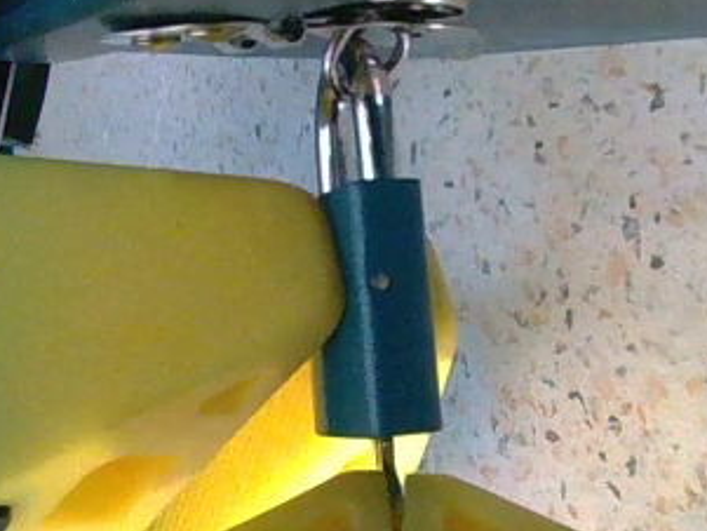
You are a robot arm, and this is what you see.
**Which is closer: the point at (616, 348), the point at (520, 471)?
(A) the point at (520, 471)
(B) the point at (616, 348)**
B

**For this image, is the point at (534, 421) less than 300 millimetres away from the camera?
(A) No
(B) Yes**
B

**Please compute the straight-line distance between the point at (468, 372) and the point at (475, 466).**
16 millimetres.

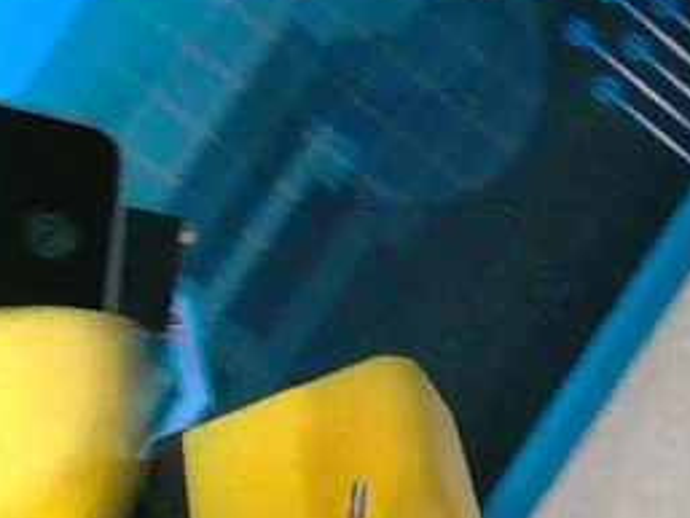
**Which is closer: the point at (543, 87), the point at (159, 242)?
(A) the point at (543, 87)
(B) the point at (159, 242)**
B

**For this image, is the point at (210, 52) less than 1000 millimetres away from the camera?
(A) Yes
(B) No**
A

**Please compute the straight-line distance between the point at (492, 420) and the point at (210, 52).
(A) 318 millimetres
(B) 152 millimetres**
A

